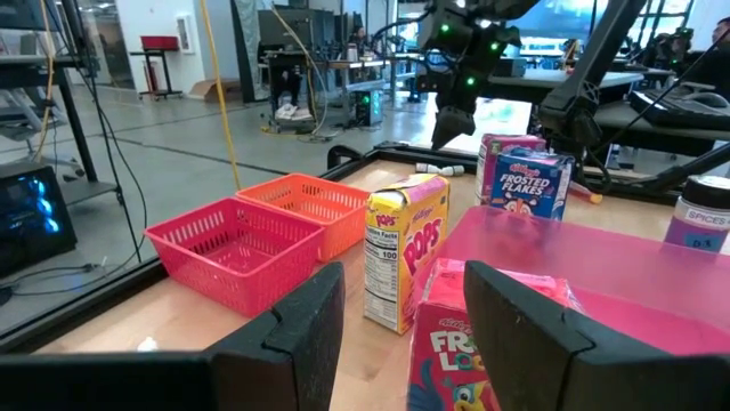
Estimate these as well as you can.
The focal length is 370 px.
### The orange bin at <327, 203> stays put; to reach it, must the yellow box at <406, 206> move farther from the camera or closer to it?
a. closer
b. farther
b. farther

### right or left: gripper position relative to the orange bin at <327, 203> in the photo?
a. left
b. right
b. right

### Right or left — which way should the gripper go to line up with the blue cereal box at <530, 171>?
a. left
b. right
b. right

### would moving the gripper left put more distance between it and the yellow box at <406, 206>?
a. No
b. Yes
b. Yes

